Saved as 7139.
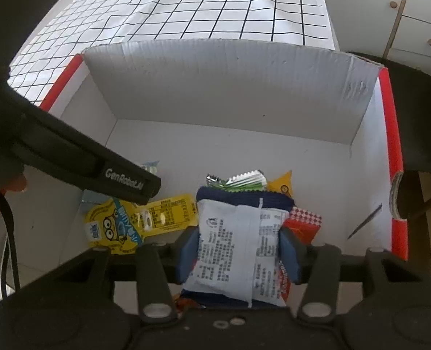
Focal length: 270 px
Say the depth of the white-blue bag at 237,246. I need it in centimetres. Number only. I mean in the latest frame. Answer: 13.6
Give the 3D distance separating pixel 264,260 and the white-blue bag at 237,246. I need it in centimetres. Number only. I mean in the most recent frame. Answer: 1.6
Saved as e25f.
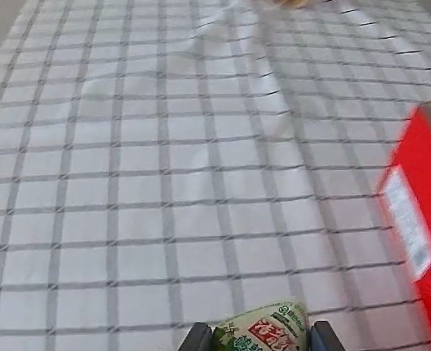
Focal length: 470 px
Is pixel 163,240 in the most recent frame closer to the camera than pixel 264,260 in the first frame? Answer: no
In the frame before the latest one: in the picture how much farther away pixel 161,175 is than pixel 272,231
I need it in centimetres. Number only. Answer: 13.3
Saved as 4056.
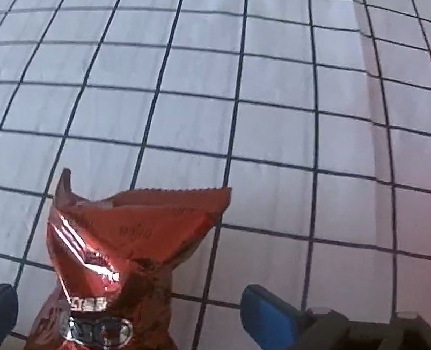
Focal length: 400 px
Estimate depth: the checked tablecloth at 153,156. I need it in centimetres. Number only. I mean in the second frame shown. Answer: 44.4
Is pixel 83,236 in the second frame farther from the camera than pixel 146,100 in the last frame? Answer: yes
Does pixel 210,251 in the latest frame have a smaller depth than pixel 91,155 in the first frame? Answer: no
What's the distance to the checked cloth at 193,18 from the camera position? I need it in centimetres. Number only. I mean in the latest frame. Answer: 26.4
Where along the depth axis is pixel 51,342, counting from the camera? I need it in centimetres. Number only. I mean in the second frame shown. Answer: 31.0
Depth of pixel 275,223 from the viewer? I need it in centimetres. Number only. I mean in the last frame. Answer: 19.8
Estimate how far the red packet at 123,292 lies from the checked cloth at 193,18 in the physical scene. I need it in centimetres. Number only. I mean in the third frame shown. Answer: 20.3
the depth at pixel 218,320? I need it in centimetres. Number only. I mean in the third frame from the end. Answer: 5.5
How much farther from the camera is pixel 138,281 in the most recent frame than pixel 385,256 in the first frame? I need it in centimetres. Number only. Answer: 5.2
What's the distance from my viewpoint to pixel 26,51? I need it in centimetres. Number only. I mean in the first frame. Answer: 48.8
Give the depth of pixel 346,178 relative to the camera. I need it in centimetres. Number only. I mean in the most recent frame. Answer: 21.0
